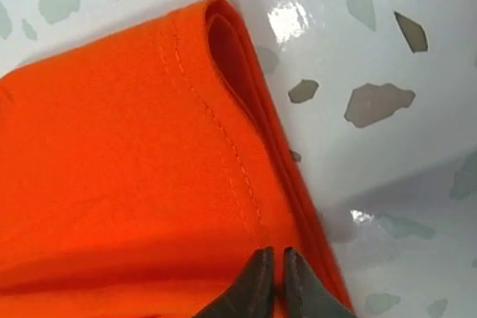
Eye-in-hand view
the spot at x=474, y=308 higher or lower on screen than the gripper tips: lower
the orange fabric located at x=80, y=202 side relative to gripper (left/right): left
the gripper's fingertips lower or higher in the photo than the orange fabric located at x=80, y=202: lower
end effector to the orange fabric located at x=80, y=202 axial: 0.047 m
